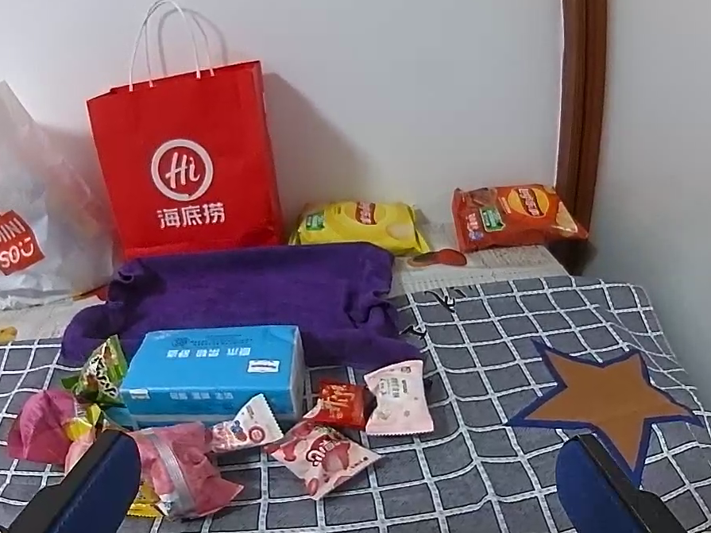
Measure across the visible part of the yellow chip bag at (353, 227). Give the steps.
Real size ≈ 16.3 cm
Opposite edges: (298, 225), (417, 230)
Apparent size = √((417 − 298)² + (230 − 225)²) = 119 px
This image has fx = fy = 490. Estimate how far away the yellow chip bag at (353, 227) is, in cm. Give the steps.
Depth = focal length × real size ÷ apparent size = 490 × 16.3 ÷ 119 = 67.1 cm
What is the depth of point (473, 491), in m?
0.33
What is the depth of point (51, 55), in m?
0.56
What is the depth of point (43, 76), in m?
0.57
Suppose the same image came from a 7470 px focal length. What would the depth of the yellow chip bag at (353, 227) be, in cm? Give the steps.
Depth = focal length × real size ÷ apparent size = 7470 × 16.3 ÷ 119 = 1023.2 cm
